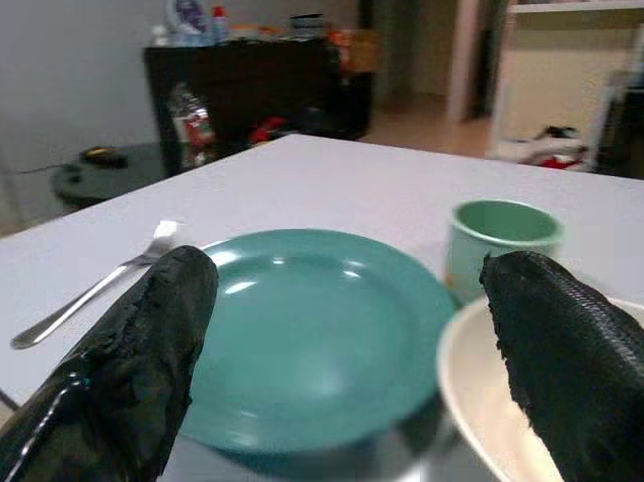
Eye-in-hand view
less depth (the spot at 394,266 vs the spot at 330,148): The spot at 394,266.
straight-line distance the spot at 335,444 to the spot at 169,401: 14 cm.
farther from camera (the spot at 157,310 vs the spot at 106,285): The spot at 106,285.
